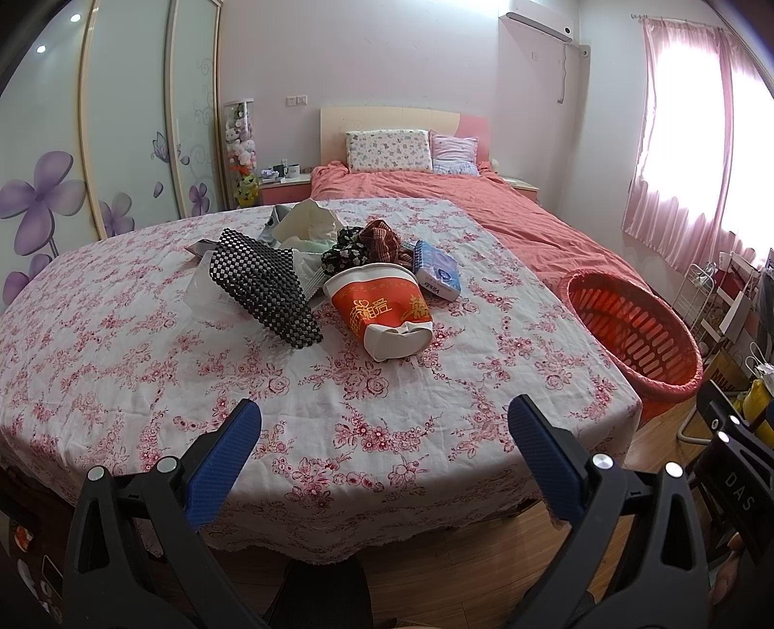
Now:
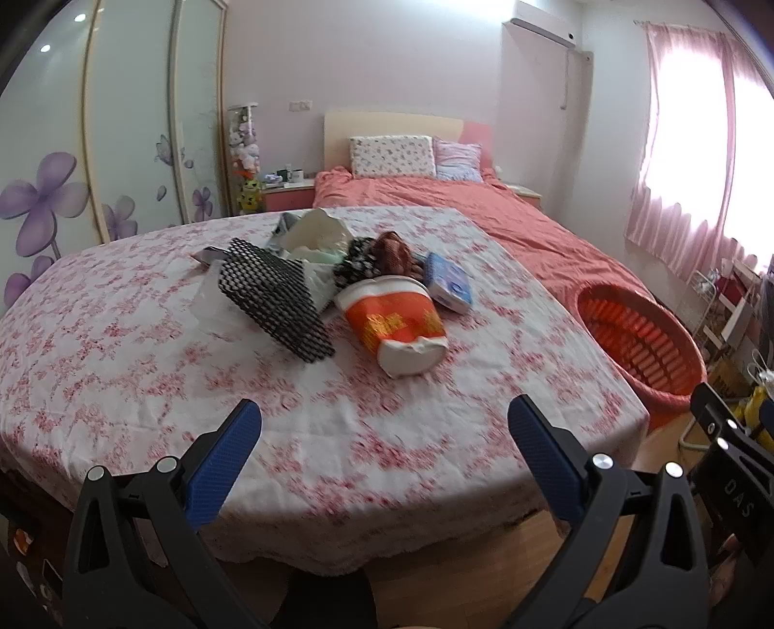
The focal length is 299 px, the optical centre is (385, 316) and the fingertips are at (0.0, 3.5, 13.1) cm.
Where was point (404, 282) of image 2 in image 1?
[391, 269]
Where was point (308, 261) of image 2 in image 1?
[298, 250]
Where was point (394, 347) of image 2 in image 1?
[379, 330]
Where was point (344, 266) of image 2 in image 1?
[331, 254]
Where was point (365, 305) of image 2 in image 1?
[352, 290]
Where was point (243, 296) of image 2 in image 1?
[234, 284]
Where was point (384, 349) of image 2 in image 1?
[369, 332]
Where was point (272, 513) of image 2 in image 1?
[257, 493]
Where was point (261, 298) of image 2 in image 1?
[251, 285]
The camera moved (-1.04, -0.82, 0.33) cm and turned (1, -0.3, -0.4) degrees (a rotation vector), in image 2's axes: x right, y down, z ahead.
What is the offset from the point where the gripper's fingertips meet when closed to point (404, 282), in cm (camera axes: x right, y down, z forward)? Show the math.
Match in image 1: (391, 269)
Lens distortion: small
With the camera's turn undone = (391, 269) rotated by (-1, 0.3, 0.4) degrees = (393, 274)
Parallax in x = 393 − 404 = -11 px
Pixels from centre = 393 − 385 = 8 px
Depth = (focal length × move right − pixels from centre × move ahead) ÷ parallax = (299 × (-1.04) − 8 × 0.33) ÷ (-11) = (-310.96 − 2.64) ÷ (-11) = -313.6 ÷ (-11) = 28.5 cm
Right of the camera = (x − centre x) × depth ÷ focal length = (404 − 385) × 28.5 ÷ 299 = 1.8 cm
Down from the camera = (y − centre y) × depth ÷ focal length = (282 − 316) × 28.5 ÷ 299 = -3.2 cm
From the fingertips = (right, down, depth) − fingertips = (1.8, -3.2, 28.5) − (0.0, 3.5, 13.1) = (1.8, -6.7, 15.4) cm
Would closing now pinch that exact spot? no
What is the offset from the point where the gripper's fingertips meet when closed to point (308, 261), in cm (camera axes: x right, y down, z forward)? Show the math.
Match in image 1: (298, 250)
Lens distortion: small
With the camera's turn undone = (298, 250) rotated by (-1, 0.3, 0.4) degrees = (300, 255)
Parallax in x = 300 − 308 = -8 px, too small to triangulate
Depth by eye ≈ 33.9 cm
Right of the camera ≈ -9.1 cm
Down from the camera ≈ -6.4 cm
From the fingertips = (right, down, depth) − fingertips = (-9.1, -6.4, 33.9) − (0.0, 3.5, 13.1) = (-9.1, -9.9, 20.8) cm
Would closing now pinch that exact spot? no
